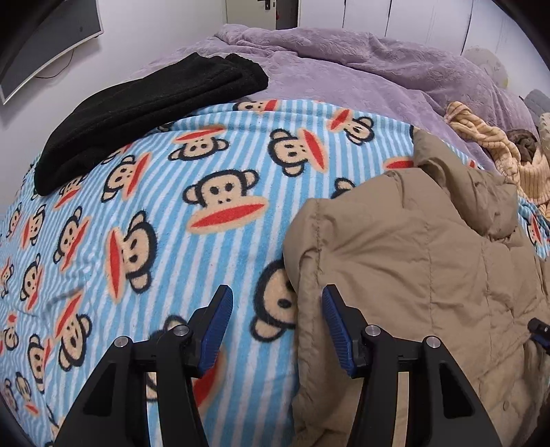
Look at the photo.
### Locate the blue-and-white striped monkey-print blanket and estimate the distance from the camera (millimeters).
<144, 220>, 179 millimetres

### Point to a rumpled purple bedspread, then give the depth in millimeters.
<361, 65>, 498 millimetres

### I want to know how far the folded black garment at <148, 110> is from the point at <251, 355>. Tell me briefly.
349 millimetres or so.

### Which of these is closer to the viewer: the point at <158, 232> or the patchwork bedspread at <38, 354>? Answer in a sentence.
I don't see any patchwork bedspread in this image.

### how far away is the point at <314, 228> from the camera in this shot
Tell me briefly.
Looks like 148 millimetres.

